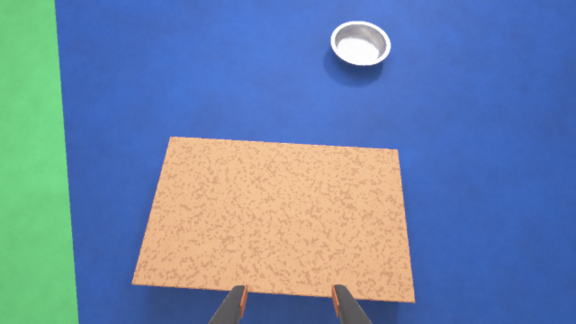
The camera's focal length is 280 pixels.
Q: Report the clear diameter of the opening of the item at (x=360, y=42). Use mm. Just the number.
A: 64
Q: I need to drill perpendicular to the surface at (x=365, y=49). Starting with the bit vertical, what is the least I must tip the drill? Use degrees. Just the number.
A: 0
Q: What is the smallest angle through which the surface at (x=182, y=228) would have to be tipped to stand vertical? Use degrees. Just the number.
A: 90
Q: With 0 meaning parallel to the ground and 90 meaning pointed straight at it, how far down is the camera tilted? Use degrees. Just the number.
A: 66
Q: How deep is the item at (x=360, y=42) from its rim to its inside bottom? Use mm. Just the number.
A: 12
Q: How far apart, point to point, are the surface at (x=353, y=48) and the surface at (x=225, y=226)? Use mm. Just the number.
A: 266
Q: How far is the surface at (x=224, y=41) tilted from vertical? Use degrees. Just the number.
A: 90
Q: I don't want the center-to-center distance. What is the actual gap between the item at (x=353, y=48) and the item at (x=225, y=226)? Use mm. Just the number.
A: 116
